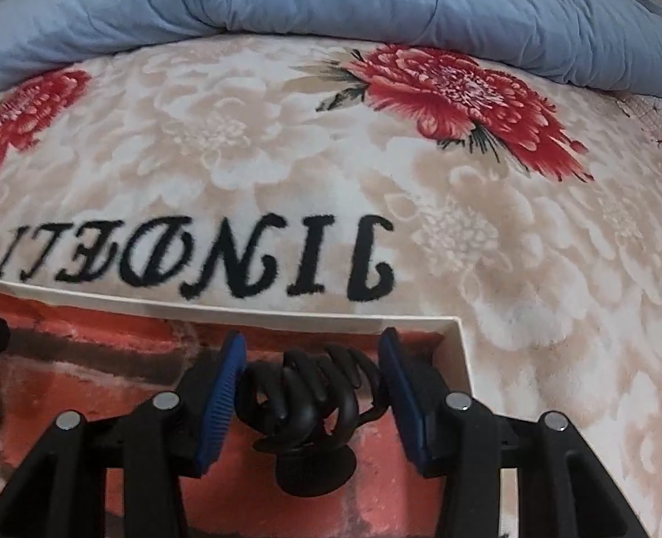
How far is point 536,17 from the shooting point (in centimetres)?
32.8

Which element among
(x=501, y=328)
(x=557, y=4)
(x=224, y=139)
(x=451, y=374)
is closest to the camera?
(x=451, y=374)

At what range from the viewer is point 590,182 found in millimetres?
251

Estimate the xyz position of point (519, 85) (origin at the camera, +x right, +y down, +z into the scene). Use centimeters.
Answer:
(25.7, -23.7, 36.0)

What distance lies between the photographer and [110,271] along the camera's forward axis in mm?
171

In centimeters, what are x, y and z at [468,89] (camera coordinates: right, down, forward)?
(15.6, -19.5, 32.3)

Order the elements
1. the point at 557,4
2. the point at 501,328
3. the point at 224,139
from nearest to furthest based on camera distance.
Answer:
1. the point at 501,328
2. the point at 224,139
3. the point at 557,4

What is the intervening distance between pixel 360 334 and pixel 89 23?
21.22 inches

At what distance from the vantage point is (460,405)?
73mm

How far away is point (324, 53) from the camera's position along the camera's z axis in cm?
35.1

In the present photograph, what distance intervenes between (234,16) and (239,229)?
13.49 inches

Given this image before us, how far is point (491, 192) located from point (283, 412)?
8.01 inches

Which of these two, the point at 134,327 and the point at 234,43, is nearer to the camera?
the point at 134,327

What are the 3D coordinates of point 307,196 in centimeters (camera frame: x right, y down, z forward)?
(-1.4, -4.4, 20.9)

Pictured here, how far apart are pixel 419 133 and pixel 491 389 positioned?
0.197 m

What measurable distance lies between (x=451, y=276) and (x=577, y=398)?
10.4 cm

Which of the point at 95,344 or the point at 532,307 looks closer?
the point at 95,344

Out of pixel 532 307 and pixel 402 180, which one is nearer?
pixel 532 307

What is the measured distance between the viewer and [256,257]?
0.185m

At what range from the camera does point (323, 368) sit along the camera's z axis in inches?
3.85

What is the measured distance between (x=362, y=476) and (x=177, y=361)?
99 millimetres

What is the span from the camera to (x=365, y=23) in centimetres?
35.5

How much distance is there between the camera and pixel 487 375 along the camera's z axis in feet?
0.516
